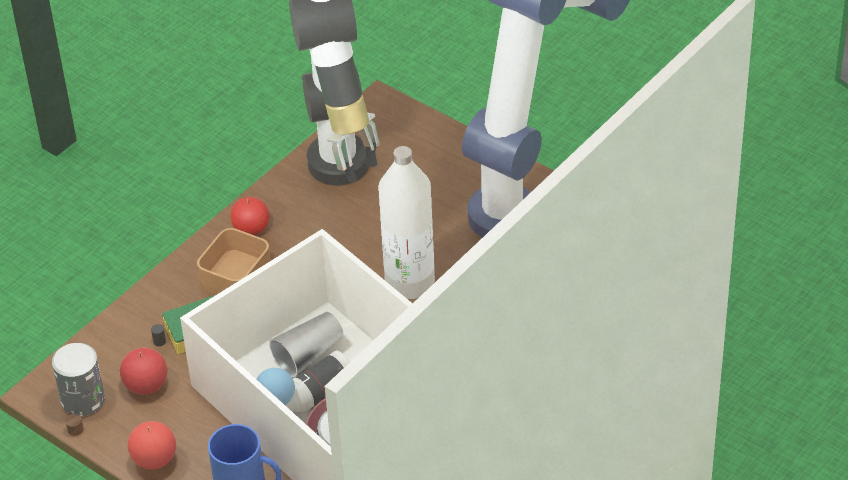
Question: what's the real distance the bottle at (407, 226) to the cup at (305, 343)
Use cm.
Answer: 26

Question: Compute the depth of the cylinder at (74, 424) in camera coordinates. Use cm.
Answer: 374

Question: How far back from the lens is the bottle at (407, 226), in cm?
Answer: 382

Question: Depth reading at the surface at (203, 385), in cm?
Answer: 378

